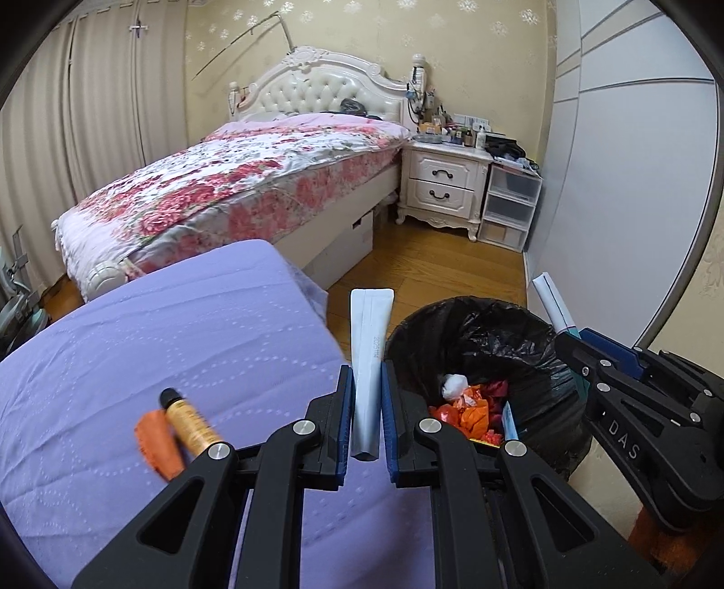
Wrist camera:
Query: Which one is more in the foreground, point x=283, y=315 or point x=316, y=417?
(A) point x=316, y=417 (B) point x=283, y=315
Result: A
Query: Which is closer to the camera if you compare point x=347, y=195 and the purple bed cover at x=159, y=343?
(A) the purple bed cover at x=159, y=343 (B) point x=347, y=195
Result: A
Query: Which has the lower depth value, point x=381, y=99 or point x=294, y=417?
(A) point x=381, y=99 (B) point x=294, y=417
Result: B
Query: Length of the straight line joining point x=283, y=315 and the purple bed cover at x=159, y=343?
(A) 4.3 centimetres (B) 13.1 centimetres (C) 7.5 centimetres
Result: B
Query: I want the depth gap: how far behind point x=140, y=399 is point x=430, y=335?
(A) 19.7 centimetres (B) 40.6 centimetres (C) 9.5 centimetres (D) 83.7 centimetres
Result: A
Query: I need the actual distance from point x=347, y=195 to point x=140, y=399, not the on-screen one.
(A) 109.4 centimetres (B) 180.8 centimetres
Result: A
